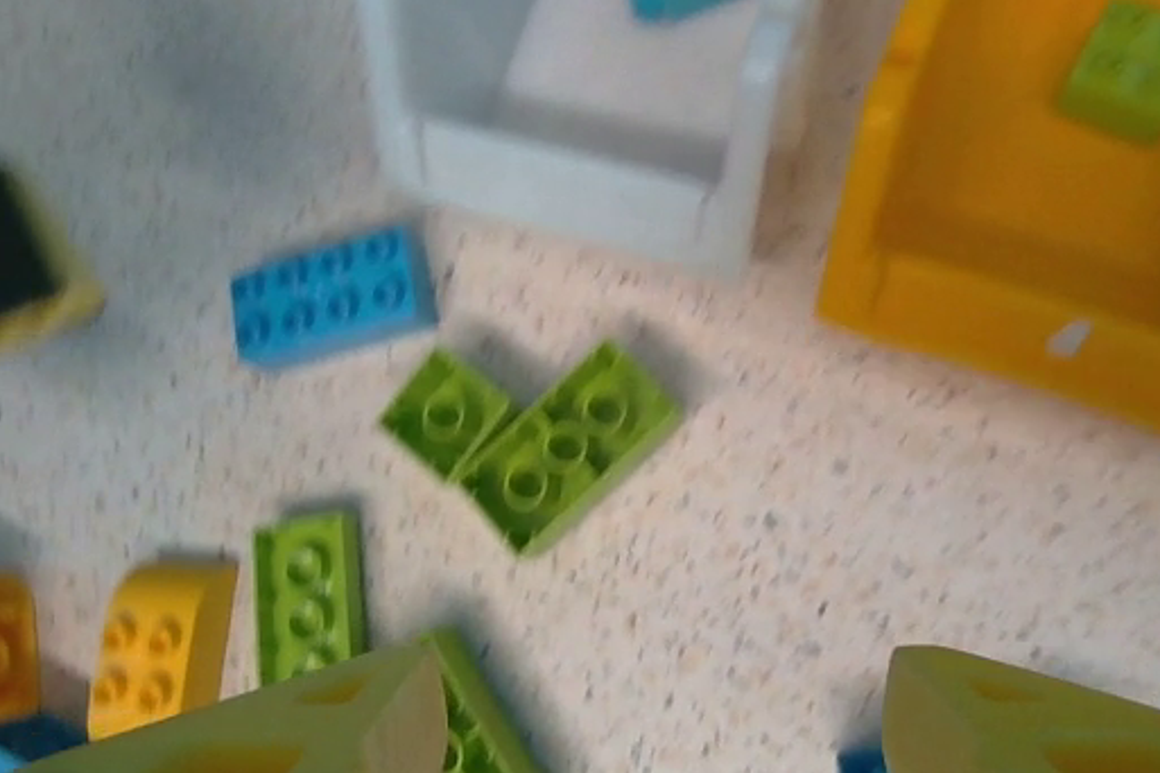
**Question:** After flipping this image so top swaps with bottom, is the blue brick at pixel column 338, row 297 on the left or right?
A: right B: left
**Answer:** B

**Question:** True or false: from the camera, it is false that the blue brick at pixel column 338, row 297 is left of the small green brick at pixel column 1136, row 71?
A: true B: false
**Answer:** B

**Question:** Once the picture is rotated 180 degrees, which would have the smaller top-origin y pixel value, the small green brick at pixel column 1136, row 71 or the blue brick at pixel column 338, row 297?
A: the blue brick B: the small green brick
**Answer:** A

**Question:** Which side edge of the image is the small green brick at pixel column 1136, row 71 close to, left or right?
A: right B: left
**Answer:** A

